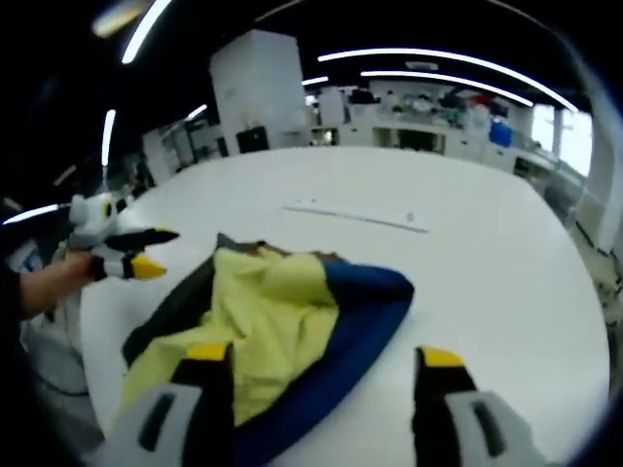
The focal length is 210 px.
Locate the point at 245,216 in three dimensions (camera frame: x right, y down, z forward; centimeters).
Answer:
(-16.5, -8.1, 43.2)

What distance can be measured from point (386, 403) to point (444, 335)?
0.295ft

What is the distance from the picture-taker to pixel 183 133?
13.850 ft

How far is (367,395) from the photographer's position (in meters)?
0.139

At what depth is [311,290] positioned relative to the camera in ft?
0.669

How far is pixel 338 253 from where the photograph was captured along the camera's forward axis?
289mm

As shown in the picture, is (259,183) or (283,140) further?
(283,140)

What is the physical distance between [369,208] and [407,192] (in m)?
0.124

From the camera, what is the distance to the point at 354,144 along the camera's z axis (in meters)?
2.025

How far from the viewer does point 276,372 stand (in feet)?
0.498

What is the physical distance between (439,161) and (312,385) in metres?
0.802

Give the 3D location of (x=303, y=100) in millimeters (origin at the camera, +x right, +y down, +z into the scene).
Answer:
(-265, -2454, 2624)

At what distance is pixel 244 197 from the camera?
1.754 feet

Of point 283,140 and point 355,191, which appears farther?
point 283,140

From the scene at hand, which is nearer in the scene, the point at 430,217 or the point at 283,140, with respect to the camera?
the point at 430,217

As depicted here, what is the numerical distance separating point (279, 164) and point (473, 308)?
2.606 ft

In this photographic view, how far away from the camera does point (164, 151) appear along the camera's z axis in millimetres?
3973

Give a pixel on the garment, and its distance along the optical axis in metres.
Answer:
(282, 321), 0.194 metres
